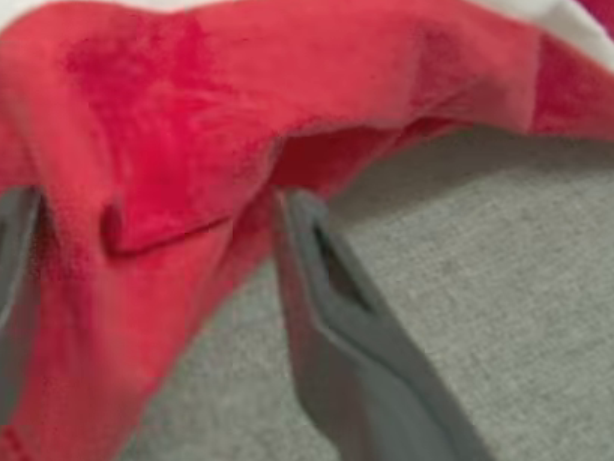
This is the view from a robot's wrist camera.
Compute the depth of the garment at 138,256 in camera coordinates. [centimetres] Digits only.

10.6

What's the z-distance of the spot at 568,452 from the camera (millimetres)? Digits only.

157

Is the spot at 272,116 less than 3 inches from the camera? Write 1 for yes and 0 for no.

0

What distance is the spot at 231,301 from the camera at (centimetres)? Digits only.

14.6

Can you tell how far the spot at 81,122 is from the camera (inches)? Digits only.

4.0

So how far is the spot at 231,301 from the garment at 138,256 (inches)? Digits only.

1.7

